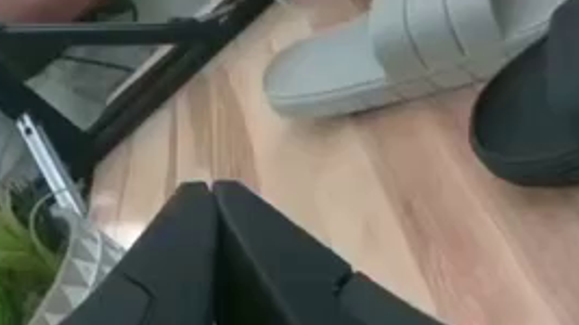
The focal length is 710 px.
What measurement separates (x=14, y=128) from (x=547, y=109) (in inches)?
26.56

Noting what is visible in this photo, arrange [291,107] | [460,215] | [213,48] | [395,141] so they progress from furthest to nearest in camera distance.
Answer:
[213,48], [291,107], [395,141], [460,215]

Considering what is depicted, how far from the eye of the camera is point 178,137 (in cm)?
71.3

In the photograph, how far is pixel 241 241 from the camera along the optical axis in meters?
0.09

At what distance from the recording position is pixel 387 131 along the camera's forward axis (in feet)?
1.57

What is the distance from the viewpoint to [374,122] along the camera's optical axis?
0.49m

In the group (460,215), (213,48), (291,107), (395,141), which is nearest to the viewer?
(460,215)

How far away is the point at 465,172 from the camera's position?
406 mm

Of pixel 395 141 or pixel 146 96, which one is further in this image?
pixel 146 96

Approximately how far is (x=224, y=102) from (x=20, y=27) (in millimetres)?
264

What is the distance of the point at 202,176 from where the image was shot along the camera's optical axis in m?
0.62

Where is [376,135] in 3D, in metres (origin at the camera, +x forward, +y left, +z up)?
(0.482, -0.054, 0.019)

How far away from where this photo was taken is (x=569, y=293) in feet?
1.06

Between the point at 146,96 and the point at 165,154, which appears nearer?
the point at 165,154

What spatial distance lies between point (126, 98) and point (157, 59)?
6.3 centimetres

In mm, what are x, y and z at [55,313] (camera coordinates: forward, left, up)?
(362, 123, -80)

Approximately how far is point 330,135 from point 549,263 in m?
0.21

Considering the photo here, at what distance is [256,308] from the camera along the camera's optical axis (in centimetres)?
8.0

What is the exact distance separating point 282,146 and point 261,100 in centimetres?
8.7

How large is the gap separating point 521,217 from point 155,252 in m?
0.31

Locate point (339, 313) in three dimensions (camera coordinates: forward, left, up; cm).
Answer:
(6.9, -0.4, -1.4)

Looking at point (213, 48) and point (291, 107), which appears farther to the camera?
point (213, 48)

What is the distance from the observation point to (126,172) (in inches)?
29.78
